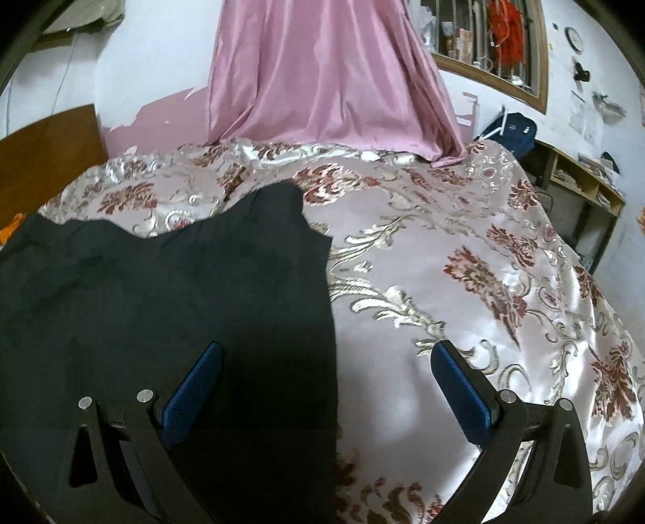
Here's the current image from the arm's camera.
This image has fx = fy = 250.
(1) depth from camera for pixel column 284, row 104
In cm, please. Format: JSON
Solution: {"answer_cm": 87.8}
(2) What's the z-distance of pixel column 431, row 134 from the camera? In cm, please. Format: JSON
Solution: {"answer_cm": 86.0}
(3) Can you see whether pixel column 431, row 304 or pixel column 376, row 337 is farther from the camera? Format: JSON
Solution: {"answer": "pixel column 431, row 304"}
(4) Work out whether pixel column 437, row 269 or pixel column 177, row 146 is the more distant one. Format: JSON
Solution: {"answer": "pixel column 177, row 146"}
(5) What's the depth to pixel column 151, row 130? In cm, please. Format: JSON
Solution: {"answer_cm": 94.2}
(6) Give the 3D distance separating pixel column 177, row 146 and pixel column 431, row 304. In cm, please. Format: JSON
Solution: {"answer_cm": 139.2}
(7) I'm wondering how far pixel column 376, row 337 is from pixel column 151, row 130. In cm, please. Format: JSON
Solution: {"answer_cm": 152.5}
